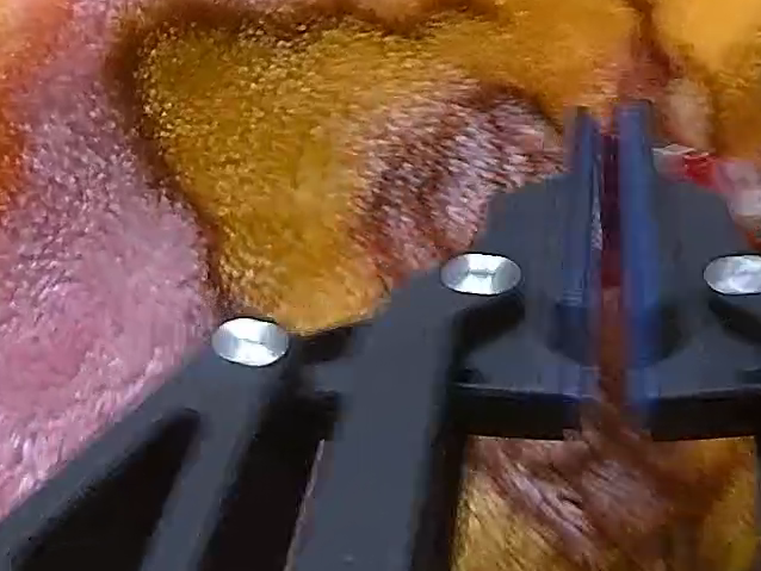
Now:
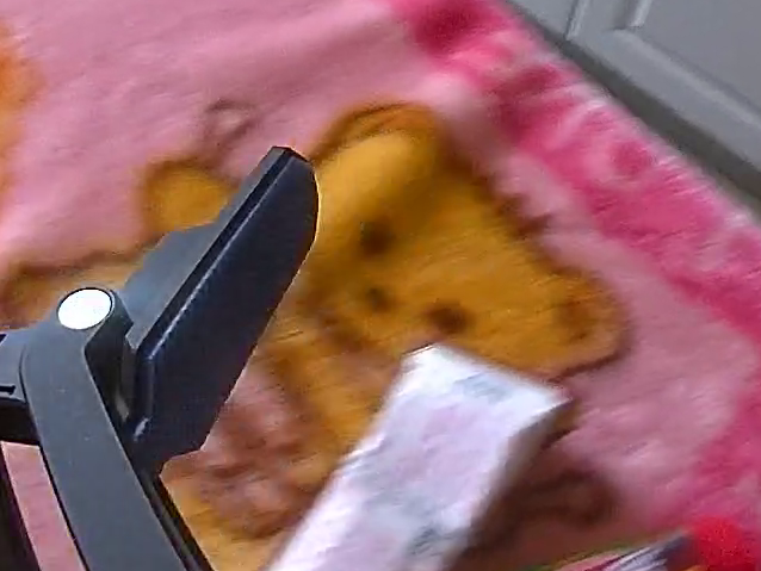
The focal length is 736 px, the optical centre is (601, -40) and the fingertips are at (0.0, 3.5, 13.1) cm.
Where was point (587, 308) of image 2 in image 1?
out of view
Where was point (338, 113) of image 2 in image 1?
out of view
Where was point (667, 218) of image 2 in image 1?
out of view
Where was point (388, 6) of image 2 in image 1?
out of view
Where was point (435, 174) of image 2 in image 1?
out of view
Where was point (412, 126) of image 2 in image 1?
out of view
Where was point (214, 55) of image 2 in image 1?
out of view
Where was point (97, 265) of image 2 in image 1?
[342, 25]
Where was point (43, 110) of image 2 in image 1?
out of view
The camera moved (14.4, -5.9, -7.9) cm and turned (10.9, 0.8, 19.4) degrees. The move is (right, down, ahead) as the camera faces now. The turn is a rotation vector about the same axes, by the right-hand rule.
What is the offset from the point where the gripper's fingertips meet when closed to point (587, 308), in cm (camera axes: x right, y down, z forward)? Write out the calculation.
Match in image 1: out of view, so can't triangulate
Estimated depth ≈ 26.0 cm
Right of the camera ≈ -0.6 cm
Down from the camera ≈ 13.4 cm
Offset = (right, down, depth) - fingertips = (-0.6, 13.4, 26.0) - (0.0, 3.5, 13.1) = (-0.6, 9.9, 12.9) cm
Would the fingertips close on that exact spot? no
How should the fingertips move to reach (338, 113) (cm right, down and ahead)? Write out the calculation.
Match in image 1: out of view, so can't triangulate
Estimated depth ≈ 29.9 cm
Right of the camera ≈ -11.4 cm
Down from the camera ≈ 6.6 cm
Offset = (right, down, depth) - fingertips = (-11.4, 6.6, 29.9) - (0.0, 3.5, 13.1) = (-11.4, 3.1, 16.8) cm
Would the fingertips close on that exact spot? no
